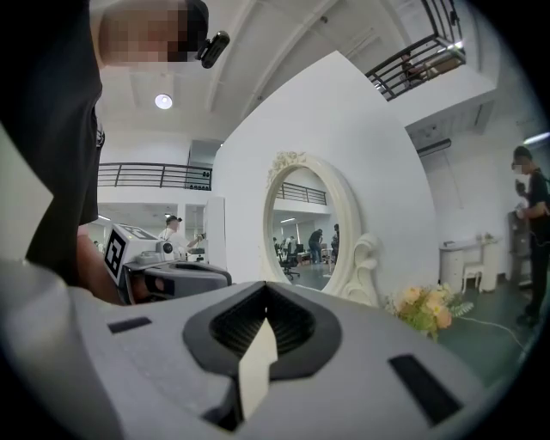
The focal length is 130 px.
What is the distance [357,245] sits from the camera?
30.5cm

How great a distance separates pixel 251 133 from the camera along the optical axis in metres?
1.08

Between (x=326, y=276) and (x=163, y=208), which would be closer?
(x=326, y=276)

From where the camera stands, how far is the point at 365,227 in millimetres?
315

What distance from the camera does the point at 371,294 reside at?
270 mm

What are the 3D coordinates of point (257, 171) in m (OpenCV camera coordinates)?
(-0.112, -0.350, 0.925)

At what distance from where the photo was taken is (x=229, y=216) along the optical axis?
1.60 meters

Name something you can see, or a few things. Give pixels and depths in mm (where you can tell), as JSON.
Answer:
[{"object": "person", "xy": [533, 232]}, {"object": "marker cube", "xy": [115, 250]}, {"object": "white curved wall panel", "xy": [361, 128], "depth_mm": 318}, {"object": "oval mirror", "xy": [303, 236]}]

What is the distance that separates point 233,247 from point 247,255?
17.50 inches

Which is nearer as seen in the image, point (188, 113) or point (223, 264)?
point (223, 264)

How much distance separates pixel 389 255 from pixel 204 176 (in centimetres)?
427.8

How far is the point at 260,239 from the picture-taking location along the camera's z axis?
757 millimetres

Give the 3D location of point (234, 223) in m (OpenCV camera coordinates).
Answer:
(-0.427, 0.048, 1.413)

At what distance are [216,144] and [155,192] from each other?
2.65m

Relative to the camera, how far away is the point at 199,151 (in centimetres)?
388.5

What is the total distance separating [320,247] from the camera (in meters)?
0.47

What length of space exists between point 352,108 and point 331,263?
0.55m
